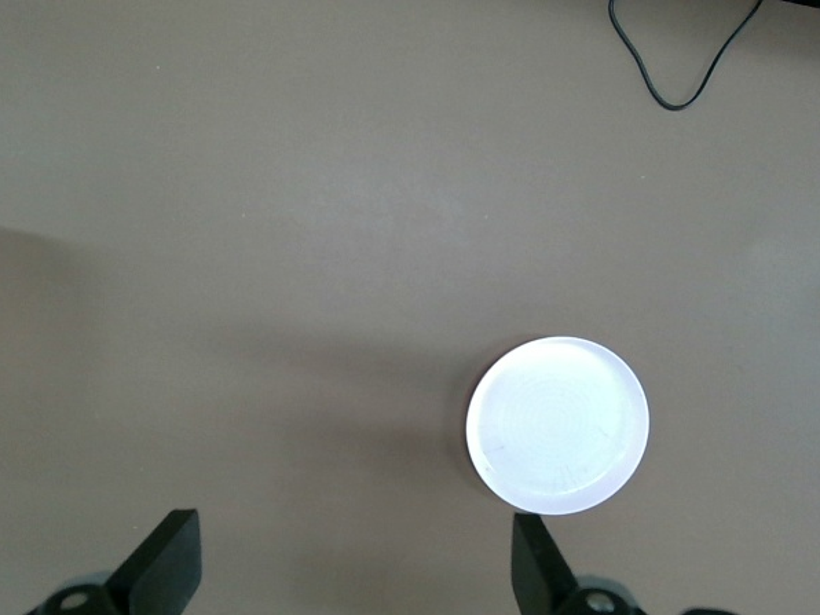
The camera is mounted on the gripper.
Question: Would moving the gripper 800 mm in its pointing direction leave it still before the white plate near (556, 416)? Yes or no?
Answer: no

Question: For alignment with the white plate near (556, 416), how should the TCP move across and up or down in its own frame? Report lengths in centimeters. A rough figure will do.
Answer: 18 cm to the right / 7 cm down

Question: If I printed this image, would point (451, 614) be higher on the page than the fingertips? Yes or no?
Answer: no

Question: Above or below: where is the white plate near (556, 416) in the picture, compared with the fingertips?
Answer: above

